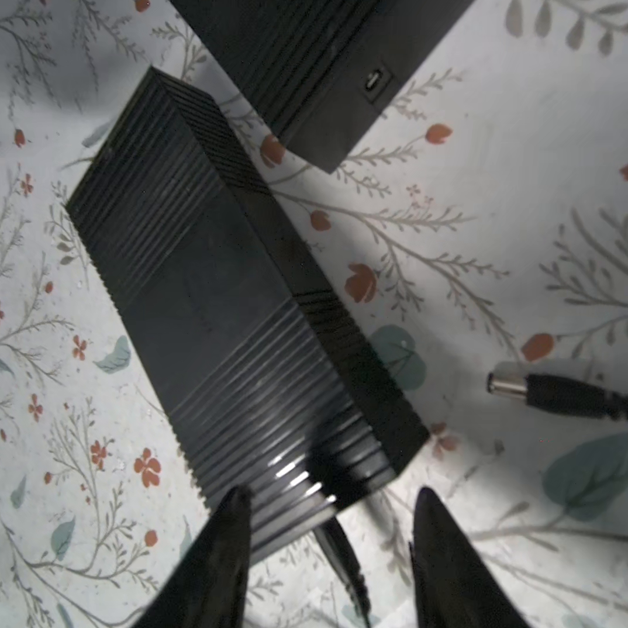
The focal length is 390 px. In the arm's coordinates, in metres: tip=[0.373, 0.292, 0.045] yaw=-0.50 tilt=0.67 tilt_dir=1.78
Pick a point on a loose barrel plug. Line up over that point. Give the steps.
Loose barrel plug: pixel (555, 393)
Going straight down, the gripper lands at: (340, 494)
Error right in the picture ≈ 0.049 m
Error up in the picture ≈ 0.025 m
Picture right, in the arm's axes = (cos(yaw), sin(yaw)) = (cos(-0.50), sin(-0.50)) = (0.878, -0.479)
Picture up, in the arm's axes = (-sin(yaw), cos(yaw)) = (0.479, 0.878)
Move = error right * picture right + error up * picture up = 0.049 * (0.878, -0.479) + 0.025 * (0.479, 0.878) = (0.055, -0.002) m
Target = tip + move = (0.373, 0.292) + (0.055, -0.002) = (0.428, 0.290) m
Distance to move = sqrt(0.055^2 + (-0.002)^2) = 0.055 m
Already lined up (within 0.02 m)? 0.055 >= 0.02, so no
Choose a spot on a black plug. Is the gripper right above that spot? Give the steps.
Black plug: pixel (340, 545)
Going straight down, the gripper lands at: (340, 494)
Error right in the picture ≈ -0.011 m
Error up in the picture ≈ -0.026 m
Picture right, in the arm's axes = (cos(yaw), sin(yaw)) = (cos(-0.50), sin(-0.50)) = (0.878, -0.479)
Picture up, in the arm's axes = (-sin(yaw), cos(yaw)) = (0.479, 0.878)
Move = error right * picture right + error up * picture up = -0.011 * (0.878, -0.479) + (-0.026) * (0.479, 0.878) = (-0.022, -0.018) m
Target = tip + move = (0.373, 0.292) + (-0.022, -0.018) = (0.351, 0.274) m
Distance to move = sqrt((-0.022)^2 + (-0.018)^2) = 0.028 m
Lined up (within 0.02 m)? 0.028 >= 0.02, so no
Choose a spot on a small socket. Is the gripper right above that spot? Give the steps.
Small socket: pixel (376, 80)
Going straight down, the gripper lands at: (340, 494)
Error right in the picture ≈ 0.006 m
Error up in the picture ≈ 0.104 m
Picture right, in the arm's axes = (cos(yaw), sin(yaw)) = (cos(-0.50), sin(-0.50)) = (0.878, -0.479)
Picture up, in the arm's axes = (-sin(yaw), cos(yaw)) = (0.479, 0.878)
Move = error right * picture right + error up * picture up = 0.006 * (0.878, -0.479) + 0.104 * (0.479, 0.878) = (0.055, 0.088) m
Target = tip + move = (0.373, 0.292) + (0.055, 0.088) = (0.428, 0.380) m
Distance to move = sqrt(0.055^2 + 0.088^2) = 0.104 m
Lined up (within 0.02 m)? 0.104 >= 0.02, so no
